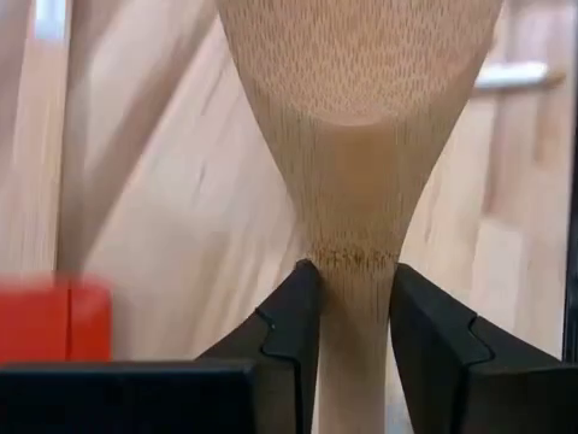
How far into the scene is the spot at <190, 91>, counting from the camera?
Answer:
22.7 cm.
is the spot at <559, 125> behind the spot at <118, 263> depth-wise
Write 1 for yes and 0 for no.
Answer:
1
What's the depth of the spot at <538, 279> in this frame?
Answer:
28.5 cm.
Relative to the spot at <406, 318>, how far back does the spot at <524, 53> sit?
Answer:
26.8 cm.
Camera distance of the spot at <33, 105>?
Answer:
19.1 cm.
